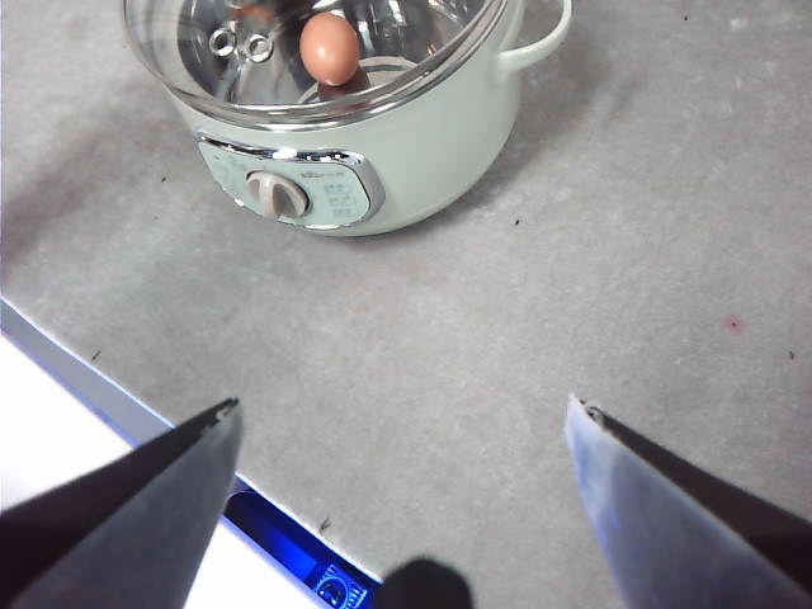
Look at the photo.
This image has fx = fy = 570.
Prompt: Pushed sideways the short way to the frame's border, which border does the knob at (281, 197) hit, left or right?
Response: left

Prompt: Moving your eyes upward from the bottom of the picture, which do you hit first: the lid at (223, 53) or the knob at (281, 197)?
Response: the knob

